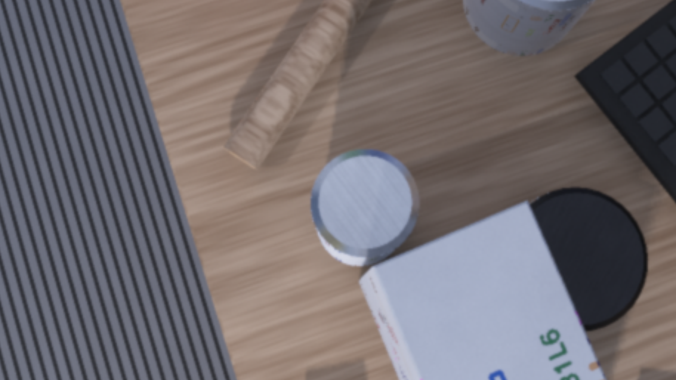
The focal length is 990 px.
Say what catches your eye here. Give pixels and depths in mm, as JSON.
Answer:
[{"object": "can", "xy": [593, 252], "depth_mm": 576}]

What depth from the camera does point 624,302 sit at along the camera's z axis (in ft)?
1.880

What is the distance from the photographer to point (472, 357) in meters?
0.323

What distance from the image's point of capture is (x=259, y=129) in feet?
1.951

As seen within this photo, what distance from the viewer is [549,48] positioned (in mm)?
617

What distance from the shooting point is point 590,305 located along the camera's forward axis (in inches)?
22.56

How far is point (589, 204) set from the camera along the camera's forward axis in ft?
1.900

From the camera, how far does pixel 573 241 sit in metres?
0.577

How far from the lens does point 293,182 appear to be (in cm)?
61.7
